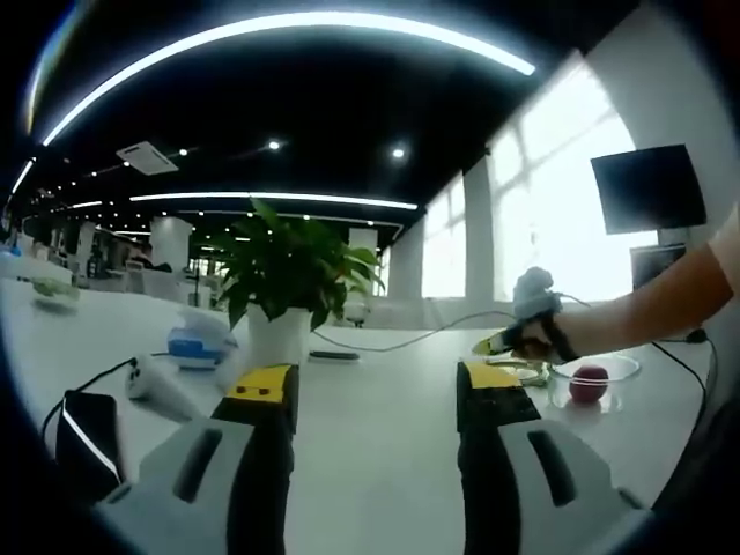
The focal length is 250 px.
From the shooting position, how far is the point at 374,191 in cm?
429.0

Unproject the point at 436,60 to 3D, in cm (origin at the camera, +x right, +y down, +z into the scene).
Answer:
(55.6, -193.1, 167.4)

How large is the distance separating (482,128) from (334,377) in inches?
124.28

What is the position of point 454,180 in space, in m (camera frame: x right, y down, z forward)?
(1.209, -1.304, 3.552)

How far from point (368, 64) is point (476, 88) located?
1.154 m

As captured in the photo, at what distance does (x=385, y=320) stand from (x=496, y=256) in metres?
1.314

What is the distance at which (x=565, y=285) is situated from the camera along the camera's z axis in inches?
54.06

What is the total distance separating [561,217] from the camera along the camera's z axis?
145.9cm

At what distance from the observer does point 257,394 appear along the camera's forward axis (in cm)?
8.2

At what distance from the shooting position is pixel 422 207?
4.793 metres

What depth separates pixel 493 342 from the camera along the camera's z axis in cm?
35.7

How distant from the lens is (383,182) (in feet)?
13.074

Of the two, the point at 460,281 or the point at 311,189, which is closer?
the point at 460,281

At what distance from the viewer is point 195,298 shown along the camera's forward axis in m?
3.247

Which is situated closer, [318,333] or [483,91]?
[318,333]

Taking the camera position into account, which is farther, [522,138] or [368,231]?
[368,231]

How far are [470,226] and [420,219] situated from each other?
7.249 ft

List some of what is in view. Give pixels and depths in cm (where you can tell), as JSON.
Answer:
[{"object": "dark monitor", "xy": [648, 192]}, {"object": "clear container", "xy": [592, 379]}, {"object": "white handle", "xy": [162, 390]}, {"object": "blue-and-white box", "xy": [192, 343], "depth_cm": 29.4}]
